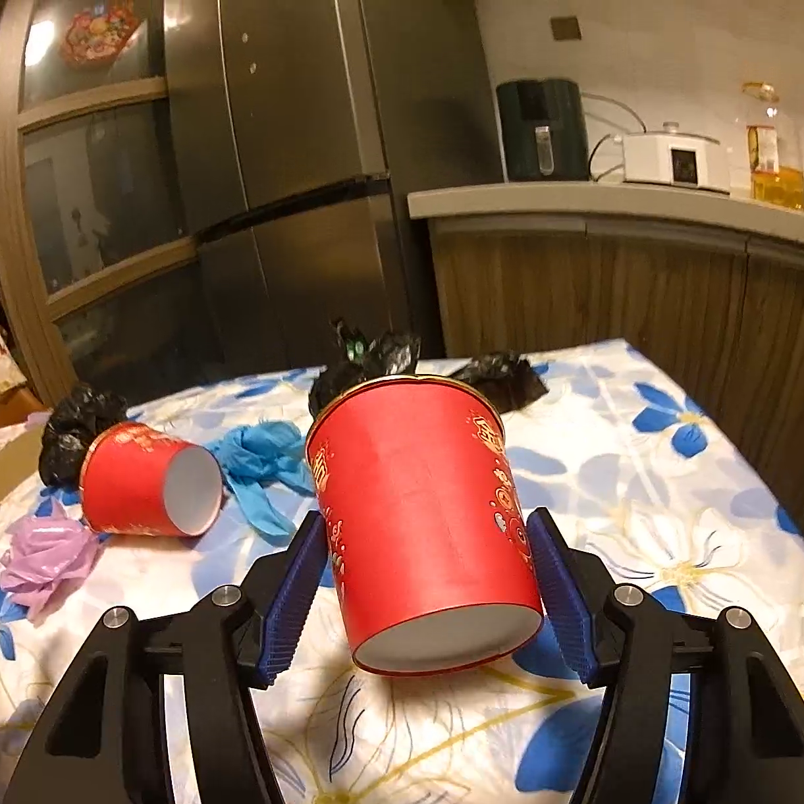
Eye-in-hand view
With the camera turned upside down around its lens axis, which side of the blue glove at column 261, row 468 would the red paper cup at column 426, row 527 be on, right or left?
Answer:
Left
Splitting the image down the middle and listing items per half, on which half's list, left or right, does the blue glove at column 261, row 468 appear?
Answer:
Left
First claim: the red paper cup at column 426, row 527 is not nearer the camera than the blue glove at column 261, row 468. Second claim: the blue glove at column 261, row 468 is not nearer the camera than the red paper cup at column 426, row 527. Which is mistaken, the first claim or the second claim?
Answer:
The first claim
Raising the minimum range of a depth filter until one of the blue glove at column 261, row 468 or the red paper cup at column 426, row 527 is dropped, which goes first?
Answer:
The red paper cup
